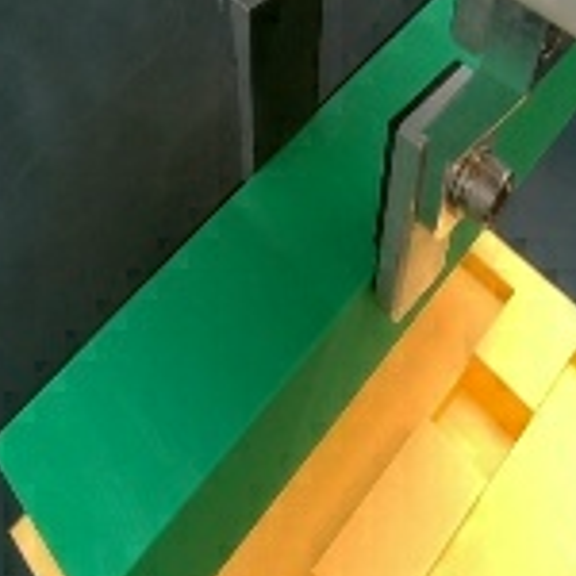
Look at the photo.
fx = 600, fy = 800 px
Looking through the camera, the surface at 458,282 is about 29.3 centimeters away.
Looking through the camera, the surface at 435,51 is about 16.7 centimeters away.
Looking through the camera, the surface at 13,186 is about 32.0 centimeters away.
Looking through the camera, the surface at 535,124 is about 17.2 centimeters away.
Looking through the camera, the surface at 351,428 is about 26.5 centimeters away.
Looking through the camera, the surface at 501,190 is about 10.4 centimeters away.
